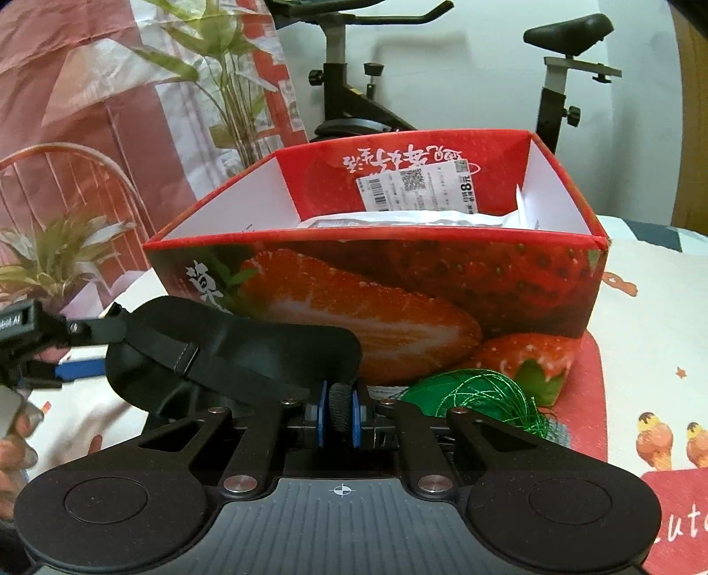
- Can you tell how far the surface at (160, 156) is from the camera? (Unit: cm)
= 48
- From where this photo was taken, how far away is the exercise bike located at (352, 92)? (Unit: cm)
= 76
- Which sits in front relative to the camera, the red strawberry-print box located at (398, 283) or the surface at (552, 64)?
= red strawberry-print box located at (398, 283)
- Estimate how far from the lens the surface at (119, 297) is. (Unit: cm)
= 46
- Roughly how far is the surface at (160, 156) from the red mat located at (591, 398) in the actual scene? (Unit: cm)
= 67
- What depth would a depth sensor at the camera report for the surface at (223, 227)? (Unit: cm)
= 30
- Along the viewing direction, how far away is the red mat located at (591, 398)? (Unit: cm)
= 17
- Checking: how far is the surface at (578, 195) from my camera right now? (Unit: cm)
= 14
